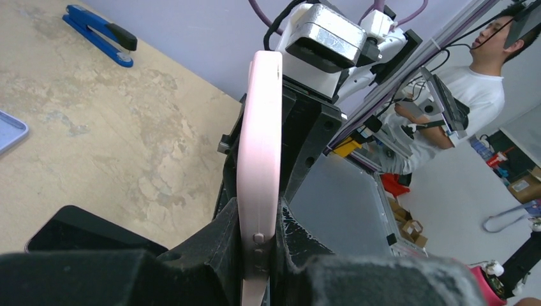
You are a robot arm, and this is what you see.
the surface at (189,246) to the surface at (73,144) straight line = 42 centimeters
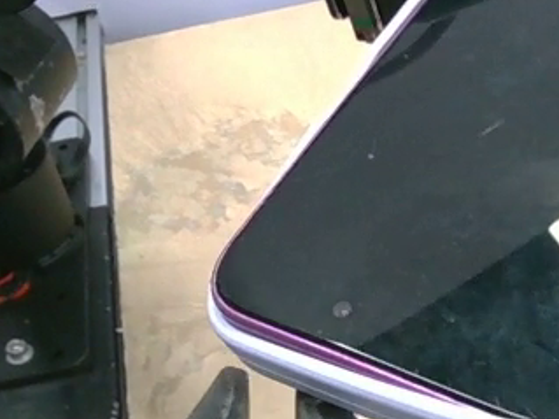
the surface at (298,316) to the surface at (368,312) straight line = 1 centimeter
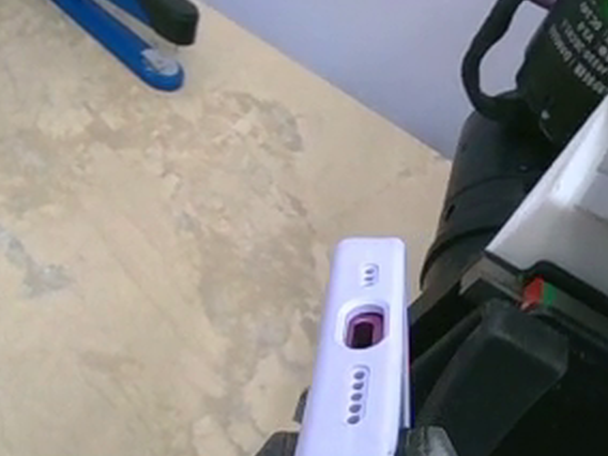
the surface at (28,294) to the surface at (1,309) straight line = 2 centimeters
